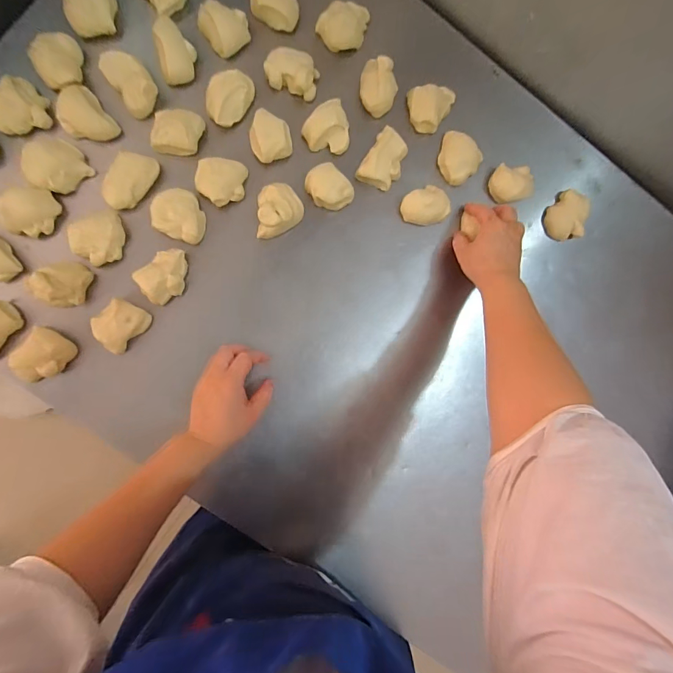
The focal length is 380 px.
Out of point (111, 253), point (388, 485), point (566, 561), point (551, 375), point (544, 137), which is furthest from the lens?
point (544, 137)

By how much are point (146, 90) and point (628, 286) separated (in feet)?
2.543

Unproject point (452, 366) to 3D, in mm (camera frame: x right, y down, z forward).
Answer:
(176, 45, 572)

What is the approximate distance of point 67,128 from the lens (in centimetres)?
49.7

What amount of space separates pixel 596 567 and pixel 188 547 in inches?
19.86

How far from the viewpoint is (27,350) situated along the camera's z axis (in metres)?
0.467

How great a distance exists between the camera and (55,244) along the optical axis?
0.512m

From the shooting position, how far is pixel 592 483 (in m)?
0.241

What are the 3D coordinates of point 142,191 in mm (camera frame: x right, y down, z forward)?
(-260, -195, 507)

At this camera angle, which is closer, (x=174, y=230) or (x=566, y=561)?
(x=566, y=561)

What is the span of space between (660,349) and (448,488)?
432mm

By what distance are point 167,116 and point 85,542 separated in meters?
0.503

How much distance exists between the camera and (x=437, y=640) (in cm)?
48.9

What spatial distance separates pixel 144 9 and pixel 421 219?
0.522 m

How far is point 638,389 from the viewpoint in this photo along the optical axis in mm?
612

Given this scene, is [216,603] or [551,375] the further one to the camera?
[216,603]

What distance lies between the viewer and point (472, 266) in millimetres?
493

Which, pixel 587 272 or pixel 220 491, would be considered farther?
pixel 587 272

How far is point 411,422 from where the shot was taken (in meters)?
0.567

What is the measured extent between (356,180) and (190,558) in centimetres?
57.7

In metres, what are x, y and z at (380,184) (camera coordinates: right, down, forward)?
(0.064, -0.221, 0.548)

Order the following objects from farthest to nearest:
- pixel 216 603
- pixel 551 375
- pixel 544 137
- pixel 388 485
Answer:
pixel 544 137 > pixel 388 485 > pixel 216 603 > pixel 551 375

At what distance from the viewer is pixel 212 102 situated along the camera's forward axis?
50.9cm
